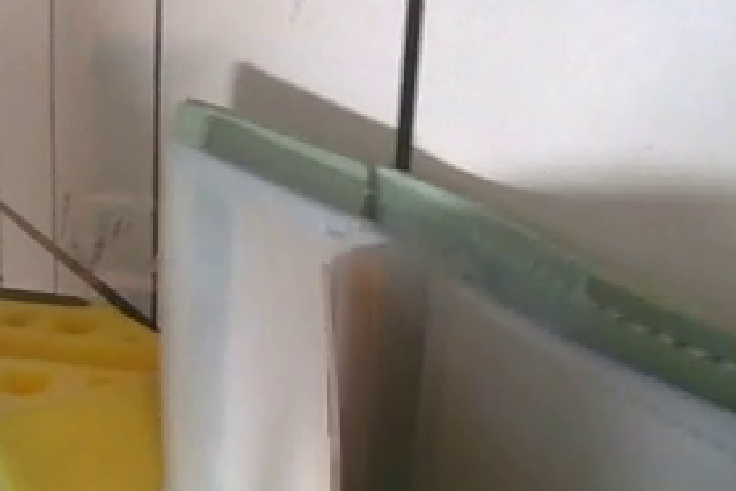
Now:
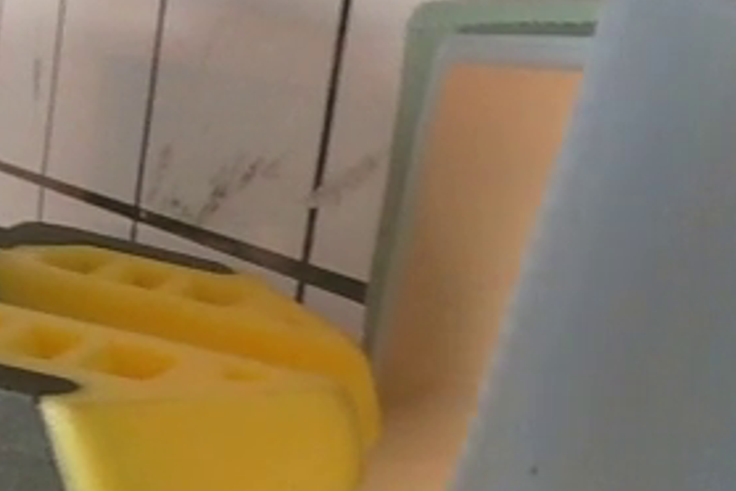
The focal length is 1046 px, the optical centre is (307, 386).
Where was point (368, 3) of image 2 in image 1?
[170, 81]
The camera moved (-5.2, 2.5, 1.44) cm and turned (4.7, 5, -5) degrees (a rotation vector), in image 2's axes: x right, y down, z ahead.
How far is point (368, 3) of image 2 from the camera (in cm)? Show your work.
In image 1: (170, 81)
Lens distortion: small
With the camera's turn undone = (170, 81) rotated by (-4.7, -5, 5) degrees = (103, 154)
Shift in x = 103 - 368 = -265 px
Pixels from centre = 103 - 307 = -204 px
Depth = (focal length × move right - pixels from centre × move ahead) / shift = (1046 × (-5.2) - (-204) × 1.44) / (-265) = (-5439.2 - (-293.76)) / (-265) = -5145.44 / (-265) = 19.4 cm
